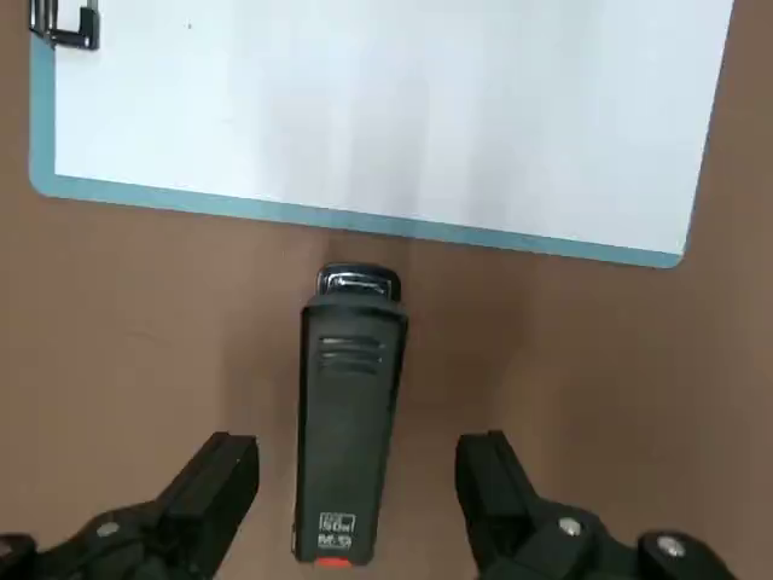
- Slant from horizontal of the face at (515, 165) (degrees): 1 deg
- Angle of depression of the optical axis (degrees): 83 deg
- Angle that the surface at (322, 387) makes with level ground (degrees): 14 deg
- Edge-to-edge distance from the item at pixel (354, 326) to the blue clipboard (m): 0.015 m
